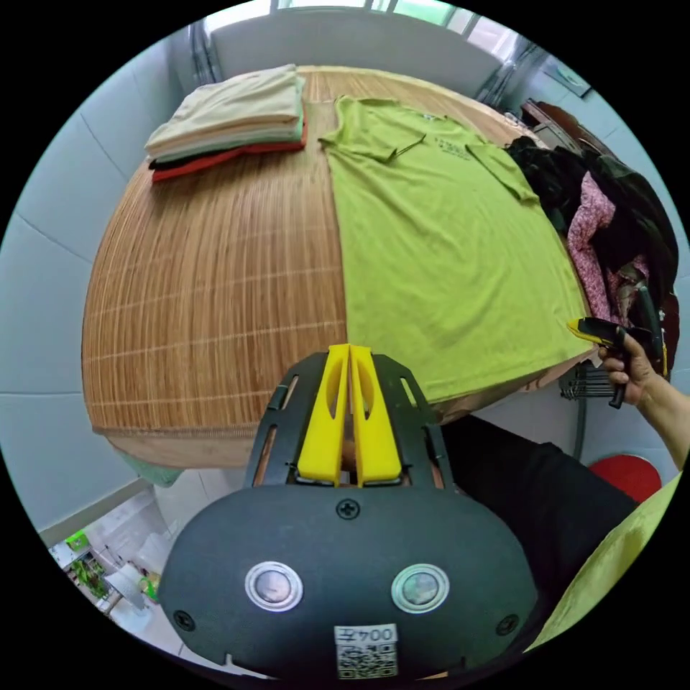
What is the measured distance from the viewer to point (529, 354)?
27.4 cm

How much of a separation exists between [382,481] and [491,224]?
47.2 centimetres

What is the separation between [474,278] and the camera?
274 mm

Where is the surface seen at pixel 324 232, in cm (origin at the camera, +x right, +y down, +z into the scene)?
(-3.2, -16.5, 25.1)

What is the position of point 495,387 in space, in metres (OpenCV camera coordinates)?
(0.232, 0.055, 0.267)

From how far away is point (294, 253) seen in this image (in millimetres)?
242

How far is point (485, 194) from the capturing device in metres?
0.31

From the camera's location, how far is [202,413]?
20.4 cm

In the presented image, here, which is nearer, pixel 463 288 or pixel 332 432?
pixel 332 432

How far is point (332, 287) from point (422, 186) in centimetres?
27.2

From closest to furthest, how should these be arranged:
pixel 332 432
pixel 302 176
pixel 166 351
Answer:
pixel 332 432 → pixel 166 351 → pixel 302 176

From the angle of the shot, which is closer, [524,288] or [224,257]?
[224,257]

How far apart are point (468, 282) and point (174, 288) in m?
0.43

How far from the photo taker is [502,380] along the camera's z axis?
259mm

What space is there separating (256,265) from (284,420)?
230mm

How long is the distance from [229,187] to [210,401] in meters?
0.34

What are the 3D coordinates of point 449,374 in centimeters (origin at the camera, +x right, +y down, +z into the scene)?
(13.6, 2.9, 25.1)

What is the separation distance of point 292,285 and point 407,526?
249mm

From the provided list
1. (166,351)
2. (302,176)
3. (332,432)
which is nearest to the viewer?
(332,432)

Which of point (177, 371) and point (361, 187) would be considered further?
point (361, 187)

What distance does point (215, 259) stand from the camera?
0.749ft

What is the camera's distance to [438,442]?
7.0cm

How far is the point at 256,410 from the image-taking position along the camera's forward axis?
0.21 m
